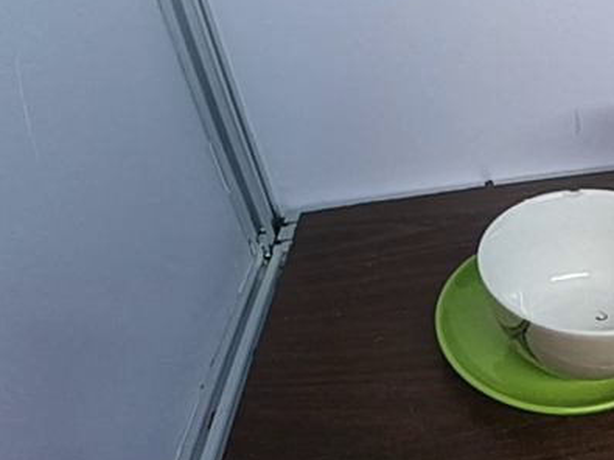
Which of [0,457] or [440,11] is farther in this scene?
[440,11]

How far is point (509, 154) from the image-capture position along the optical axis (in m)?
0.457

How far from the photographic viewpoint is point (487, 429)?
0.242 m

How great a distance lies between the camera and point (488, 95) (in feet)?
1.420

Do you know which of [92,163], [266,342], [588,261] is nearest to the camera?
[588,261]

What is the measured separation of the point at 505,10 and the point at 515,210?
0.212 meters

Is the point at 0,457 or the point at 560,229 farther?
the point at 560,229

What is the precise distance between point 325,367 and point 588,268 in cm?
17.2

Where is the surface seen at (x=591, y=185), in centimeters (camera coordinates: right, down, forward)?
(24.9, -4.1, 41.1)

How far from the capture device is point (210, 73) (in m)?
0.449

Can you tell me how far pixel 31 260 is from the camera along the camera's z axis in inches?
9.79

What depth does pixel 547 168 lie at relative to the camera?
0.454 metres

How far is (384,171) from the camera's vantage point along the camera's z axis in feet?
1.616

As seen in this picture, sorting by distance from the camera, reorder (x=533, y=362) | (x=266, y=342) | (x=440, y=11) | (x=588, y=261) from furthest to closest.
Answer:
(x=440, y=11)
(x=266, y=342)
(x=588, y=261)
(x=533, y=362)

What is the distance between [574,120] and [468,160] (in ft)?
0.352

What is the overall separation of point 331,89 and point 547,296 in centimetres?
27.2

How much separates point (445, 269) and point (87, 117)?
0.263 metres

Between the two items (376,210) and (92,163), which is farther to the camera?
(376,210)

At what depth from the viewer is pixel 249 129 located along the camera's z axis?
0.492 meters

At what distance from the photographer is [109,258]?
312 millimetres

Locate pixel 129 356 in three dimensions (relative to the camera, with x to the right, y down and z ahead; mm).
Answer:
(-113, 78, 311)

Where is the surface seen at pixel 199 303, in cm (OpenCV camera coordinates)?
(-8.6, 5.8, 40.7)

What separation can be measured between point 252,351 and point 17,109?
0.713 ft
